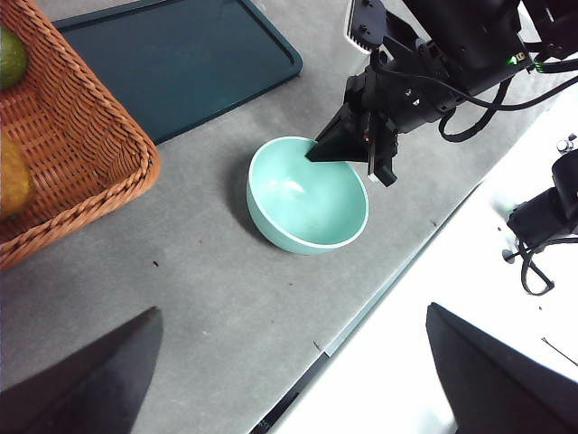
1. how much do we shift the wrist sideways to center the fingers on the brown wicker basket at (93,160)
Left by 17.3 cm
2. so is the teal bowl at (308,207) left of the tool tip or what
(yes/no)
No
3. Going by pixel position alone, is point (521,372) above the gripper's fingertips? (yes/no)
No
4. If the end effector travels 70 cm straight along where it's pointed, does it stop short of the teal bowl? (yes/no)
No
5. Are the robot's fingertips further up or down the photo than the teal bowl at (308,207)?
Down
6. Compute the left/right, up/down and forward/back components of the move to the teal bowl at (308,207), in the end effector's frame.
Right by 1.2 cm, down by 7.0 cm, forward by 30.1 cm
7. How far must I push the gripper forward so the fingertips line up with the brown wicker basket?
24.1 cm
